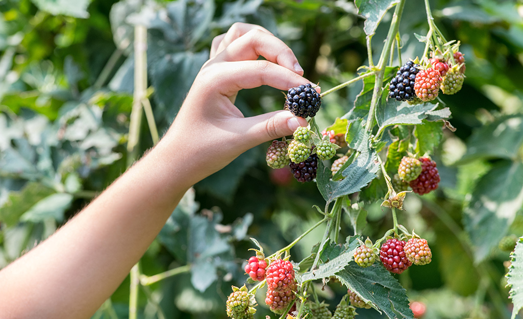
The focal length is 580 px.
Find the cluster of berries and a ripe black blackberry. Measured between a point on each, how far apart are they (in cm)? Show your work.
Cluster of berries: at (393, 254), depth ≈ 36.9 cm
Ripe black blackberry: at (403, 82), depth ≈ 38.9 cm
Gap in the image plane ≈ 11.2 cm
Depth gap = 38.9 - 36.9 = 2.0 cm
Straight-line distance = √(gap in the image plane² + depth gap²) = √(11.2² + 2.0²) = 11.4 cm
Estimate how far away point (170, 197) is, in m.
0.45
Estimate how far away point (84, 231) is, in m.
0.46
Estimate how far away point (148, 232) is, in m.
0.46
